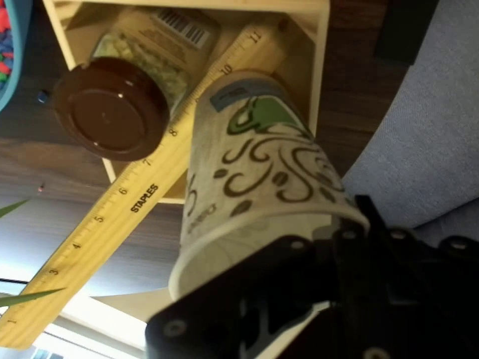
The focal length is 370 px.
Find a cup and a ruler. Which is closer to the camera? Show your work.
Cup: at (267, 193), depth ≈ 13.1 cm
Ruler: at (258, 50), depth ≈ 21.5 cm
Depths: 13.1 < 21.5
Closer: cup
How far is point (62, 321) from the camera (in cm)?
87.9
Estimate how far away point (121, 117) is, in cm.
15.0
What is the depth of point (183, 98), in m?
0.180
